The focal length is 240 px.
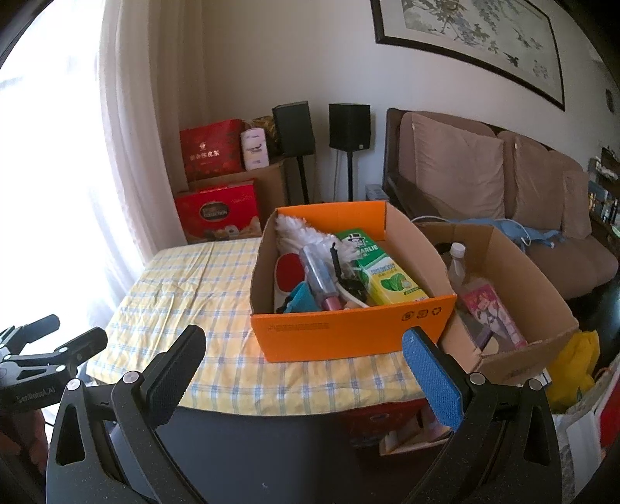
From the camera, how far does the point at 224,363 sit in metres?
0.273

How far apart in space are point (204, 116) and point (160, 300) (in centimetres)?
88.4

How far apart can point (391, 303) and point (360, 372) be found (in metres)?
0.096

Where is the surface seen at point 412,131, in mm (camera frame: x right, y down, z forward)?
(466, -535, 842)

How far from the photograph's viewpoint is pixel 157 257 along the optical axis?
1.666ft

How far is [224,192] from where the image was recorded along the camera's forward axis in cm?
74.0

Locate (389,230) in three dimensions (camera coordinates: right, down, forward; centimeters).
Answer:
(17.0, -5.2, 45.4)

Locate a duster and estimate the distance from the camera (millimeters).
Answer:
[306,232], 407 millimeters

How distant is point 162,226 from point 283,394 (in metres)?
0.607

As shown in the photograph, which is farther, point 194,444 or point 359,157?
point 359,157

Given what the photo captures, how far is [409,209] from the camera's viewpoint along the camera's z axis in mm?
701

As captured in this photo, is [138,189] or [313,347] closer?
[313,347]

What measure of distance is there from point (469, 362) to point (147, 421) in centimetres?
27.8

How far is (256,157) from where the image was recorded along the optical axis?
801 mm

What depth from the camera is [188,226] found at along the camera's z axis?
0.787 metres

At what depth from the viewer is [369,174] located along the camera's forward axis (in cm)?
112.2

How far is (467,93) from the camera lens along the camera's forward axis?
781mm

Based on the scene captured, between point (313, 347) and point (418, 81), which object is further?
point (418, 81)
